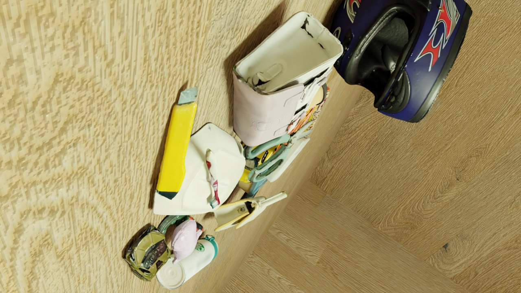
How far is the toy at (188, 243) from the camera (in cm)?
69.7
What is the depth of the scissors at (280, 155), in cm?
69.7
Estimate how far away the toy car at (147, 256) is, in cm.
62.1
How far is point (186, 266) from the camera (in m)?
0.832
